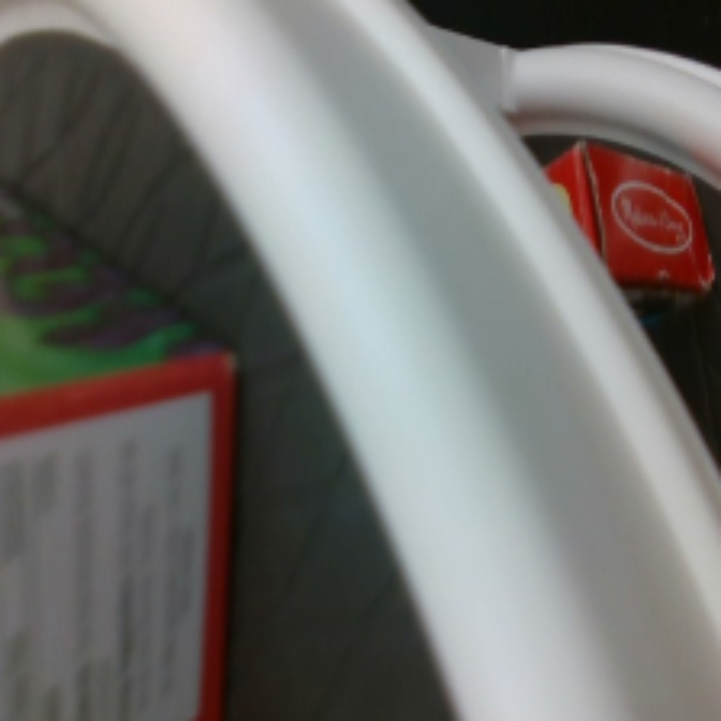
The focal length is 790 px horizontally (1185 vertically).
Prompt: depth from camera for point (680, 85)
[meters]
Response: 0.195 m

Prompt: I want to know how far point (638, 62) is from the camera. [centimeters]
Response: 20.1 cm

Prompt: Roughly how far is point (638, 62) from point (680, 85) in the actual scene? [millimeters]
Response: 12 mm

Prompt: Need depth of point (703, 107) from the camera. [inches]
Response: 7.5 in

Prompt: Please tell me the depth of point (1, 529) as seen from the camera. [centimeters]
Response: 7.4 cm

